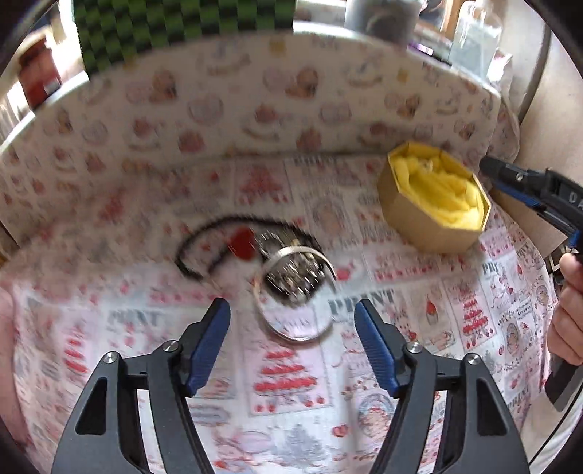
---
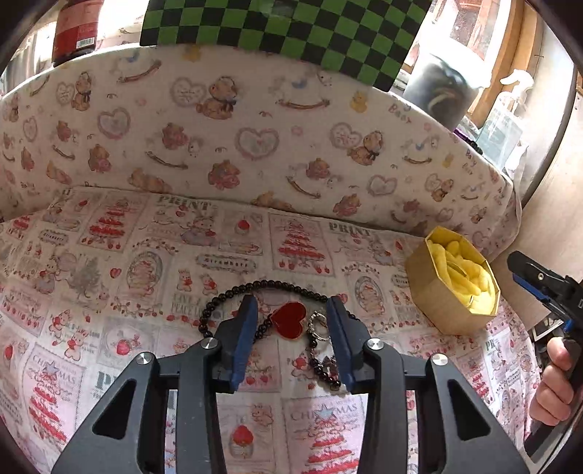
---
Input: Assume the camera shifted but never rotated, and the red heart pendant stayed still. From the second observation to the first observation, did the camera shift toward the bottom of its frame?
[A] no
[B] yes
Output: B
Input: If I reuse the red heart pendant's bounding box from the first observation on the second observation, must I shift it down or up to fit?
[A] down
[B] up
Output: A
